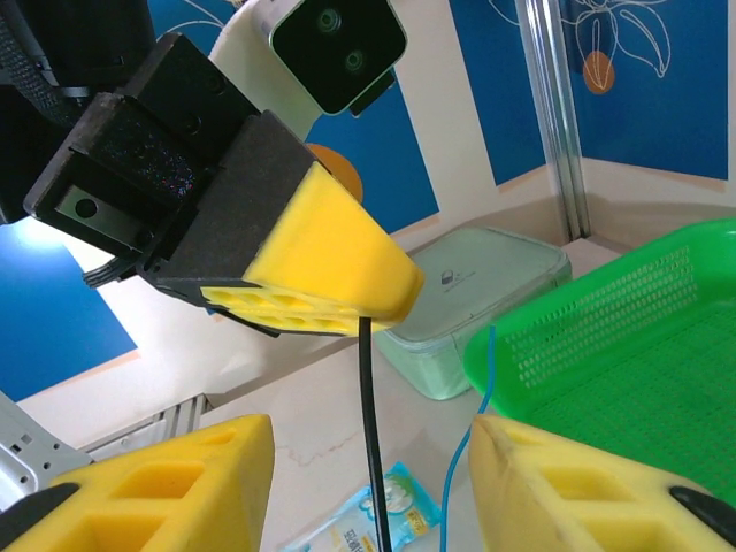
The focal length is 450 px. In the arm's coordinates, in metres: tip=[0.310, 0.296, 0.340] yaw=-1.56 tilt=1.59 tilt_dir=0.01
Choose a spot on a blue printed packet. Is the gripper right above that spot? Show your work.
Blue printed packet: at (349, 531)
Going straight down, the gripper lands: below the image
Error right in the image ≈ -0.132 m
Error up in the image ≈ 0.216 m
Image right, in the arm's axes = (cos(yaw), sin(yaw)) = (cos(-1.56), sin(-1.56)) = (0.011, -1.000)
Image up, in the arm's axes = (-sin(yaw), cos(yaw)) = (1.000, 0.011)
Move = error right × image right + error up × image up = -0.132 × (0.011, -1.000) + 0.216 × (1.000, 0.011) = (0.215, 0.134) m
Goal = tip + move = (0.310, 0.296) + (0.215, 0.134) = (0.525, 0.430) m
Distance to move = √(0.215² + 0.134²) = 0.253 m
Lined up (within 0.02 m)? 0.253 ≥ 0.02, so no
